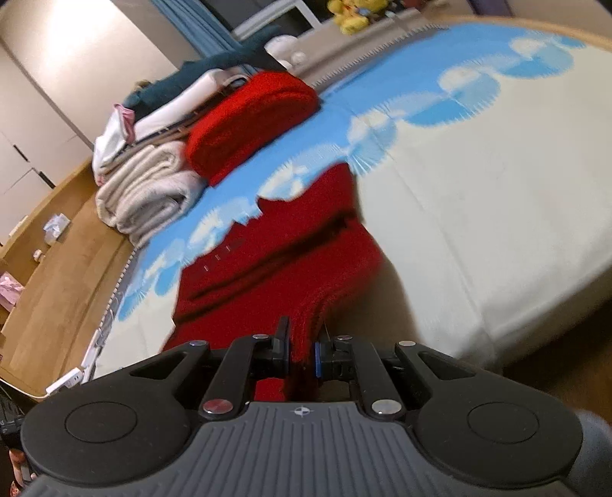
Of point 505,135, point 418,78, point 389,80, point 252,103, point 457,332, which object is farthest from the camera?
point 252,103

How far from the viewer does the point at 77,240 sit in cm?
106.9

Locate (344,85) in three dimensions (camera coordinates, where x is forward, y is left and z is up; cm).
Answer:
(101.6, -17.3, 70.7)

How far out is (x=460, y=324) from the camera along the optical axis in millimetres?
249

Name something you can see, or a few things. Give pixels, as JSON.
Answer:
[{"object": "sweater", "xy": [275, 252]}]

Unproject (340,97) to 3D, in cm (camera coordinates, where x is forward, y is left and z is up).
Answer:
(93.4, -14.1, 58.8)

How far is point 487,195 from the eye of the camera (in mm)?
314

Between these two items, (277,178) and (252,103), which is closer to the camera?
(277,178)

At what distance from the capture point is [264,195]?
2.495ft

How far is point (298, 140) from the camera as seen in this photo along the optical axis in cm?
89.9

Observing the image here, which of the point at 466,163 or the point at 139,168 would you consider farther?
the point at 139,168

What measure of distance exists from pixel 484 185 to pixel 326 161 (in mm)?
416

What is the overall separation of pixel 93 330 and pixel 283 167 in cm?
106.2

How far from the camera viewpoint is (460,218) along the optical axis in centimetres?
32.4

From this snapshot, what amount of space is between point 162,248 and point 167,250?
0.07m

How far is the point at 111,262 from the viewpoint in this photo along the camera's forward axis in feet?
3.98

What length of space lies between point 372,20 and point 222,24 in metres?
1.07

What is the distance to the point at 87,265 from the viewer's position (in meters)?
1.08
